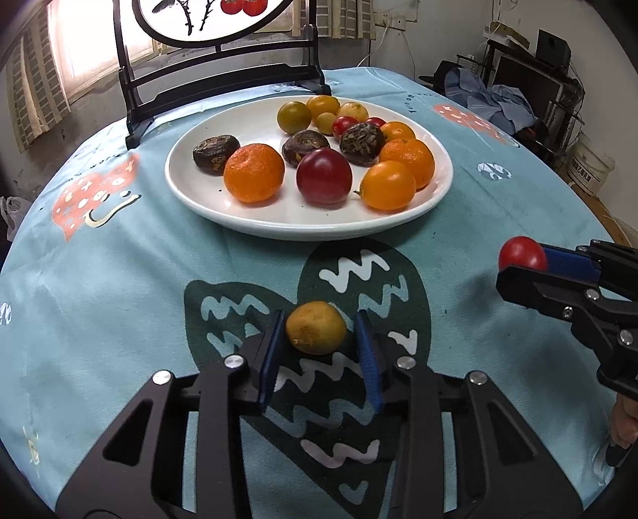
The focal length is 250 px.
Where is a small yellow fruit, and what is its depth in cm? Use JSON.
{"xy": [315, 328], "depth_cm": 10.5}
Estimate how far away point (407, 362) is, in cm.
7.6
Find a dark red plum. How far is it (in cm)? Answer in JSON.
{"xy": [323, 175], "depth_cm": 15.3}
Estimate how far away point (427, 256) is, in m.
0.155
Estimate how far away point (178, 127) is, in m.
0.296
